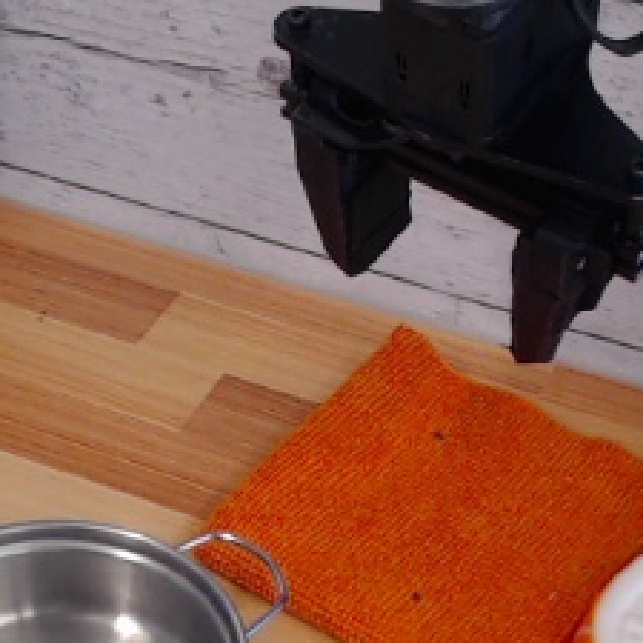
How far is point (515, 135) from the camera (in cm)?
38.3
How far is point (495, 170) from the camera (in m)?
0.403
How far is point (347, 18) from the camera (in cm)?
40.8
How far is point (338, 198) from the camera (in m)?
0.426
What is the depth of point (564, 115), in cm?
38.5
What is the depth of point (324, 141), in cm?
41.2
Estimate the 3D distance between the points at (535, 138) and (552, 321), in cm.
4.5
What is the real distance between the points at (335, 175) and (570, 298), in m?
0.066
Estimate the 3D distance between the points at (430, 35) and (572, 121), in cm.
4.1
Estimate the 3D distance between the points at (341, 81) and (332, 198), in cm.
3.5
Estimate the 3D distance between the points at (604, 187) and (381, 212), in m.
0.085
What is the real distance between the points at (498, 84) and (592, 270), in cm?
5.3
